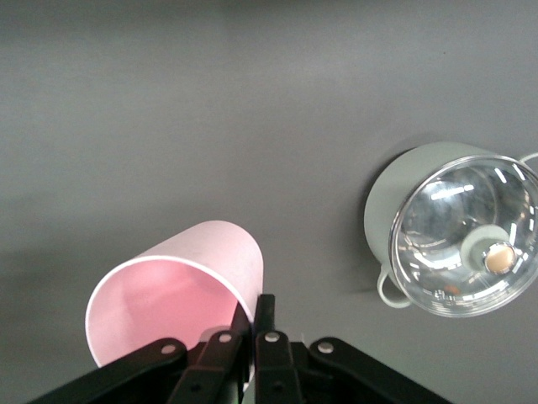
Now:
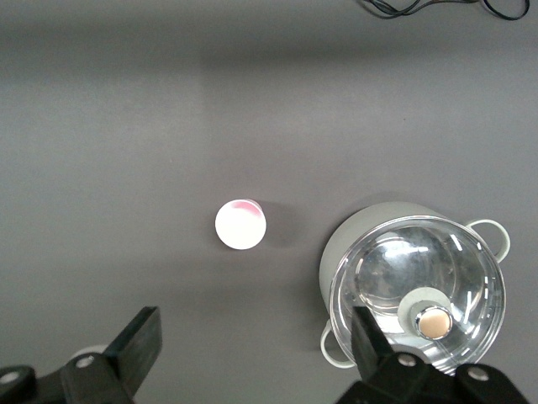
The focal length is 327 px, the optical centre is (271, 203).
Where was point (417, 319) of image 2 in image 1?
[483, 257]
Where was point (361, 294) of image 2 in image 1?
[407, 237]
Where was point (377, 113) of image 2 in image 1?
[416, 48]
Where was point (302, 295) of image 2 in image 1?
[344, 243]
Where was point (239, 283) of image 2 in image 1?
[281, 239]
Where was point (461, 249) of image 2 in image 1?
[507, 184]
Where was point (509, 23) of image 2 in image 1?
out of view
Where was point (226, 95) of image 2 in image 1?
[253, 39]
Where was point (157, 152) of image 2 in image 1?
[182, 111]
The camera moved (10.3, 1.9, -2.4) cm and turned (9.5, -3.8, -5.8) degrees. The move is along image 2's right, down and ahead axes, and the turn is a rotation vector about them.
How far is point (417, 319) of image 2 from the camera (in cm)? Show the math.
In image 1: (483, 257)
Lens distortion: small
Without the rotation = (483, 257) rotated by (-9.5, 3.8, 5.8) degrees = (517, 344)
Disparity in x = 517 − 417 = 100 px
Pixels from centre = 517 − 271 = 246 px
Depth = (focal length × move right − pixels from centre × move ahead) / disparity = (327 × 10.3 − 246 × (-2.4)) / 100 = (3368.1 − (-590.4)) / 100 = 3958.5 / 100 = 39.6 cm
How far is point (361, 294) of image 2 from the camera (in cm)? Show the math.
In image 1: (407, 237)
Lens distortion: small
Without the rotation = (407, 237) rotated by (-9.5, 3.8, 5.8) degrees = (431, 311)
Disparity in x = 431 − 361 = 70 px
Pixels from centre = 431 − 271 = 160 px
Depth = (focal length × move right − pixels from centre × move ahead) / disparity = (327 × 10.3 − 160 × (-2.4)) / 70 = (3368.1 − (-384)) / 70 = 3752.1 / 70 = 53.6 cm
